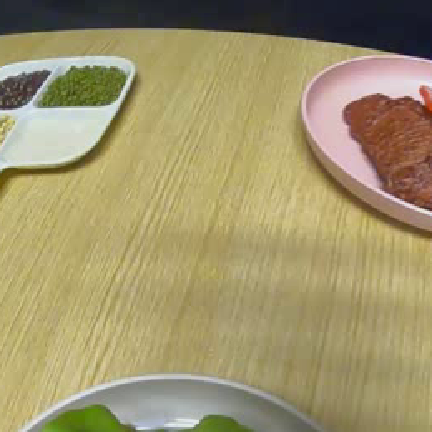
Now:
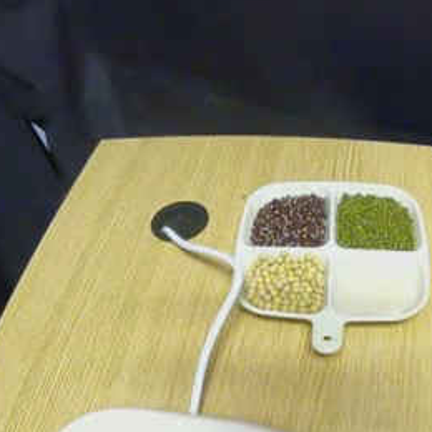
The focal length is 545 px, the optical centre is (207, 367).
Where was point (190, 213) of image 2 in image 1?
out of view
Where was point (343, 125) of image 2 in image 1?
[146, 22]
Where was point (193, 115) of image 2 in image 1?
[21, 23]
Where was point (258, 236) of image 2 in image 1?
out of view
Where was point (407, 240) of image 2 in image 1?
[106, 98]
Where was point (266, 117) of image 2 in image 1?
[80, 19]
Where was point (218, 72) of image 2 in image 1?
out of view
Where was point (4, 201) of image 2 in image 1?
out of view
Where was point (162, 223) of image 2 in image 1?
out of view
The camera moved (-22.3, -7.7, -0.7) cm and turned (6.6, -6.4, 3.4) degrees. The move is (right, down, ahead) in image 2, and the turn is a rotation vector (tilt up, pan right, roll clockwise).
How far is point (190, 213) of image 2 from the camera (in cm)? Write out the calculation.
In image 1: out of view, so can't triangulate
Depth ≈ 52.8 cm
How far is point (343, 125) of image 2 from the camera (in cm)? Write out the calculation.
In image 1: (146, 22)
Lens distortion: too large to triangulate
Depth ≈ 64.9 cm
